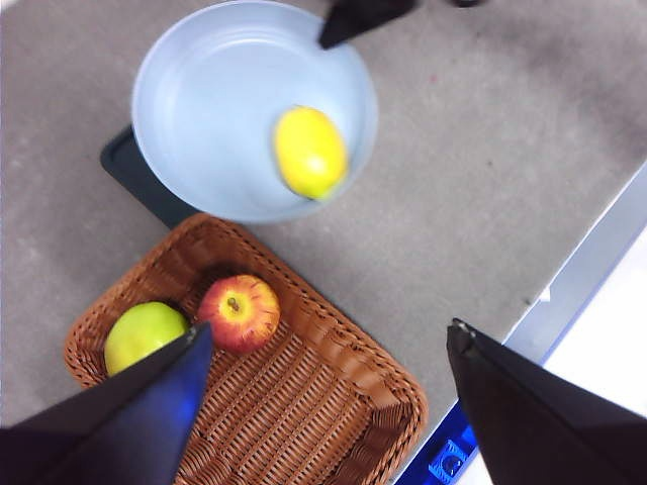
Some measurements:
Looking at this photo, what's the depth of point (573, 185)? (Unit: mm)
Point (573, 185) sits about 519 mm away.
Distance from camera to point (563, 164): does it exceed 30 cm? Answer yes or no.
Yes.
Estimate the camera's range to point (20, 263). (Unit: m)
It's roughly 0.520 m from the lens.
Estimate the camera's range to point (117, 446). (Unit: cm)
8.3 cm.
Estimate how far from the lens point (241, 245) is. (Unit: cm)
Looks like 45.0 cm.
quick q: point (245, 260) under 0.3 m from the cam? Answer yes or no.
No.
